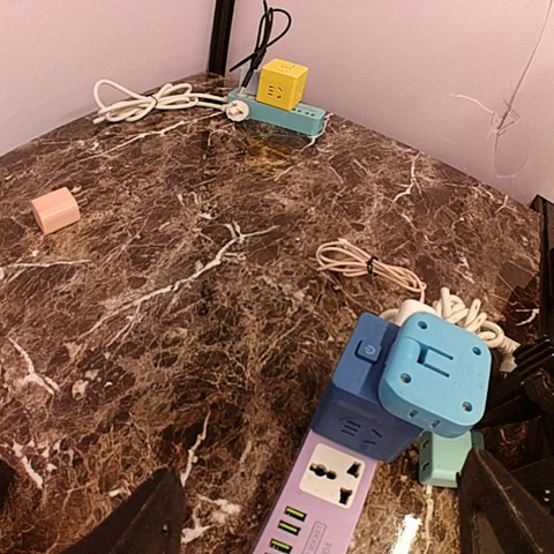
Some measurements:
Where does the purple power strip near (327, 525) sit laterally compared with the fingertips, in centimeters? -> Right 1.3 cm
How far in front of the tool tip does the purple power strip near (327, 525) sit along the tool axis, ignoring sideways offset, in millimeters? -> 60 mm
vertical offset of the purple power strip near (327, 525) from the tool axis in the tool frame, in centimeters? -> Down 12.2 cm
